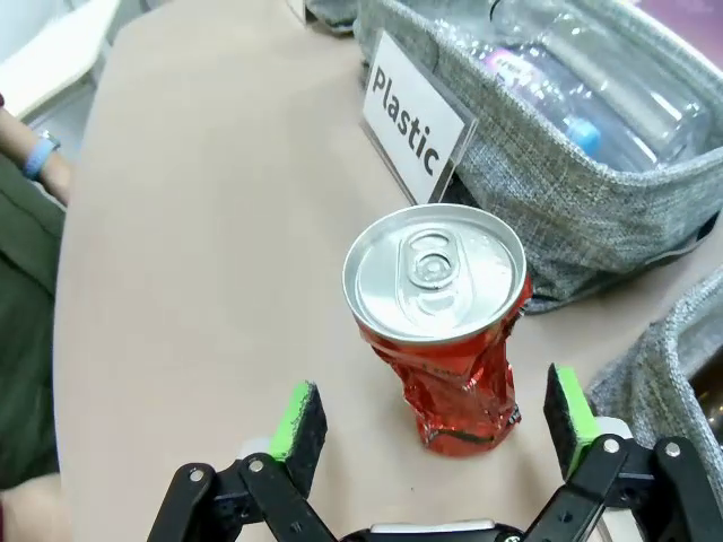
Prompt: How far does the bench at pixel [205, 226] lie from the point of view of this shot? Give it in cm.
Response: Approximately 27.6 cm.

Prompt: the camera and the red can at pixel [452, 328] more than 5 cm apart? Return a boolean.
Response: True

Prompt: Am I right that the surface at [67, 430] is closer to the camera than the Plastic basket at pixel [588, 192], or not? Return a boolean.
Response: False

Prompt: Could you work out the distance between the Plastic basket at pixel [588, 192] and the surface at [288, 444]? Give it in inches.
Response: I get 5.7 in.

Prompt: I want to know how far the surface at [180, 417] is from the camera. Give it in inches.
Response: It's roughly 8.4 in from the lens.

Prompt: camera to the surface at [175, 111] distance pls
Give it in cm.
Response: Roughly 34.7 cm from the viewpoint.

